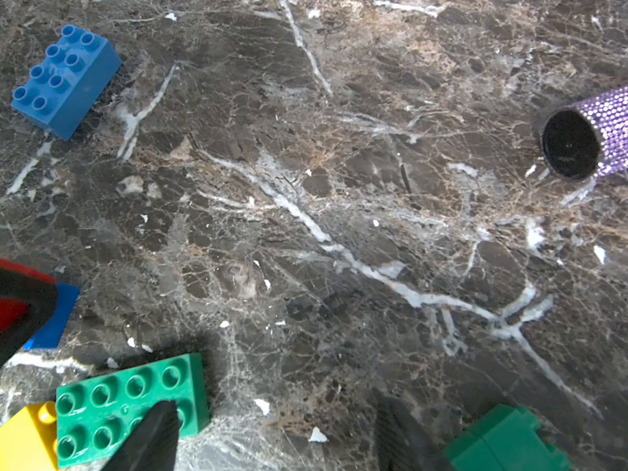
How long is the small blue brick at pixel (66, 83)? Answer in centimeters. 6.4
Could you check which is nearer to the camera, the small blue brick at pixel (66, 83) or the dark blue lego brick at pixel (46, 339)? dark blue lego brick
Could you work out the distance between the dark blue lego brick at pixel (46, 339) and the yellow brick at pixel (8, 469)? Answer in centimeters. 5.3
